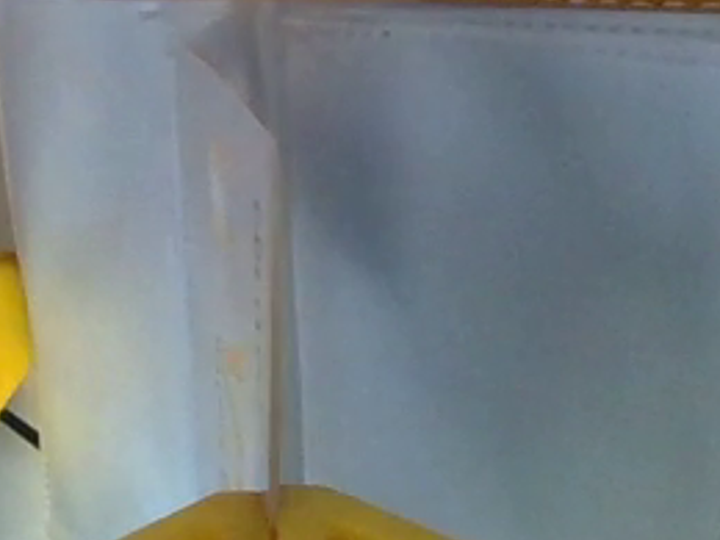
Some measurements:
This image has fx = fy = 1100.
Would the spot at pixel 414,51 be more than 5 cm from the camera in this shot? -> Yes
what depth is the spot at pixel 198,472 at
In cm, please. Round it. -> 15 cm
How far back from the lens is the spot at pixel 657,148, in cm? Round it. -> 9 cm
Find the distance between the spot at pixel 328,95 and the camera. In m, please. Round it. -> 0.11 m
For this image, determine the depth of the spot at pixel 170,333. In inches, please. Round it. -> 6 in
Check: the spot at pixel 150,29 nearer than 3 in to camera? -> No
